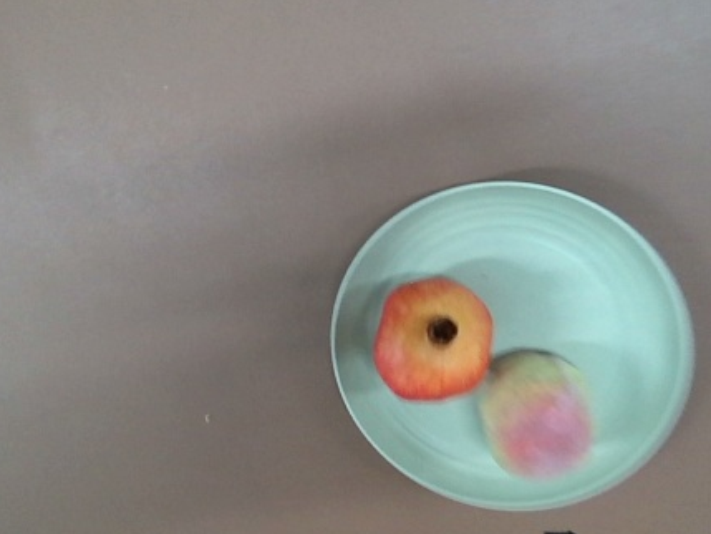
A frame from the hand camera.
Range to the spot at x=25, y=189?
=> It's 0.489m away.
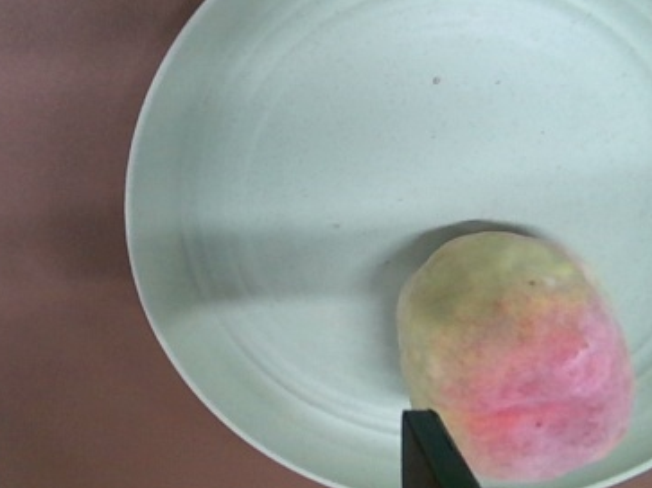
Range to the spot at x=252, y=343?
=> It's 0.270m away.
